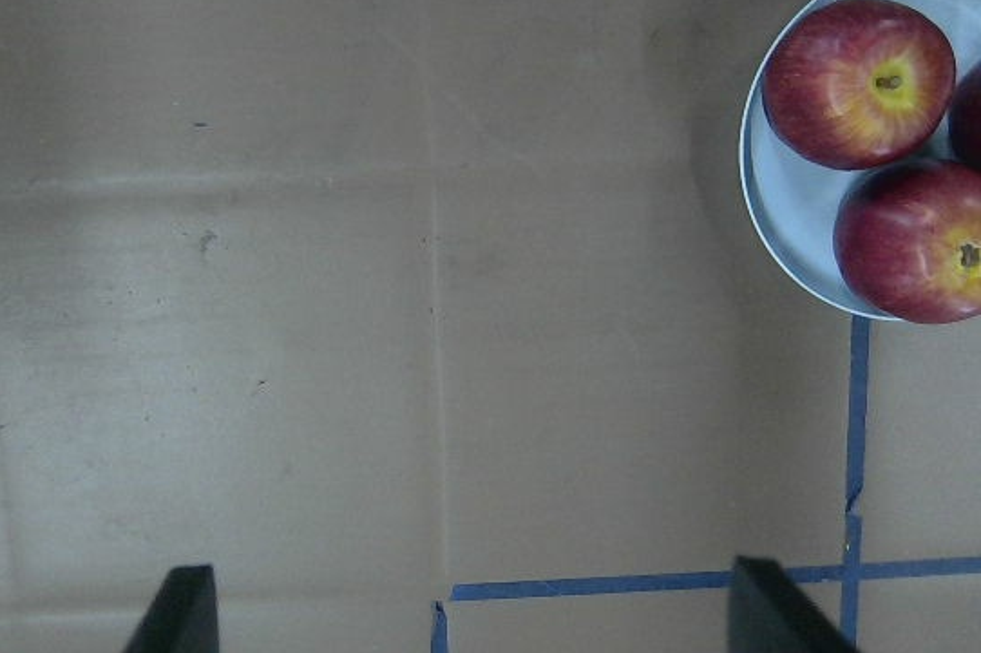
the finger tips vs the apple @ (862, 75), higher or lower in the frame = Lower.
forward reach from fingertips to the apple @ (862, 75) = 22.3 cm.
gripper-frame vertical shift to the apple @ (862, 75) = Up: 12.6 cm.
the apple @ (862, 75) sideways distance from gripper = Right: 18.6 cm.
